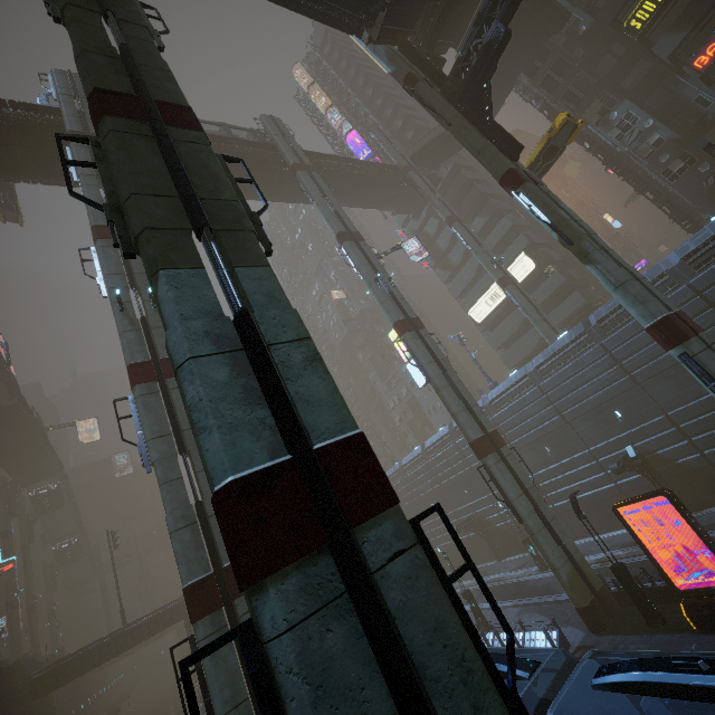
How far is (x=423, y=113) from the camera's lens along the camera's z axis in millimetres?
54031

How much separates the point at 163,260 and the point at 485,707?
7.20 m

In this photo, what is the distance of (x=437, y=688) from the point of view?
3.77 meters

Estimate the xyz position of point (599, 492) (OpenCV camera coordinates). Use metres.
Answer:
(18.83, 10.48, 27.83)

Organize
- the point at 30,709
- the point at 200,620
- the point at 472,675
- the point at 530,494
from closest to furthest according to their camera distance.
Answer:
1. the point at 472,675
2. the point at 200,620
3. the point at 530,494
4. the point at 30,709

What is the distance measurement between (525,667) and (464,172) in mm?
48919

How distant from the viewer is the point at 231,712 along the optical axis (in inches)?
411

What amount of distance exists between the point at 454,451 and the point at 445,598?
3691cm

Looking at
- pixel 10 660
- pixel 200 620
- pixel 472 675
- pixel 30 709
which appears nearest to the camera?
pixel 472 675

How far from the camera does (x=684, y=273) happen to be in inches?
864

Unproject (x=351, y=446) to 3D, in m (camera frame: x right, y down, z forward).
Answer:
(-0.09, 1.25, 5.01)

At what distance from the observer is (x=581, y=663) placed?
24.6ft

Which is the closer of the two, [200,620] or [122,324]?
[200,620]

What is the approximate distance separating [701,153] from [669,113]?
504 cm

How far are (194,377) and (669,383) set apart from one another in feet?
95.8

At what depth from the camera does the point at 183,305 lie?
5.38m

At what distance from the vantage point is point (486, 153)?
1708cm

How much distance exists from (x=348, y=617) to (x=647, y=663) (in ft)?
19.1

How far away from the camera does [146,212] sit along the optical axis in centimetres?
612

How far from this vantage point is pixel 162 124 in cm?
761

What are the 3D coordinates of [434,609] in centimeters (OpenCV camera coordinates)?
(90, 297, 422)

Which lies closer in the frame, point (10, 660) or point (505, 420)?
point (505, 420)
